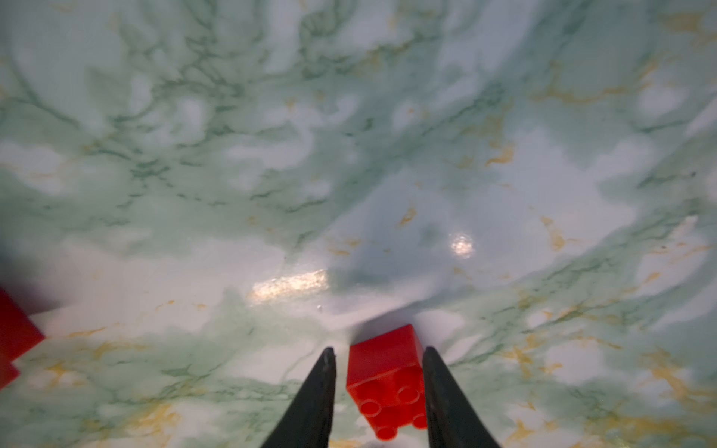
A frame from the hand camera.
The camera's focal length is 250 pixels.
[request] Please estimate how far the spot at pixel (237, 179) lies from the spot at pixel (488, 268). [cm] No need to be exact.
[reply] Close to 10 centimeters.
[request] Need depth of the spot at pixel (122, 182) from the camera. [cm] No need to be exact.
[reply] Somewhere near 9 centimeters.
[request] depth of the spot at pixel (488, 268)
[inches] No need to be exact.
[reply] Maybe 4 inches.
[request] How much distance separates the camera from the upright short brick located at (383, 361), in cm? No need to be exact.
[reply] Depth: 10 centimeters.
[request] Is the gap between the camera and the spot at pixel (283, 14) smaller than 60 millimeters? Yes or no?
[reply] no
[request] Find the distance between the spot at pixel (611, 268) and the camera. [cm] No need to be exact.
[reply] 10 centimeters or so.
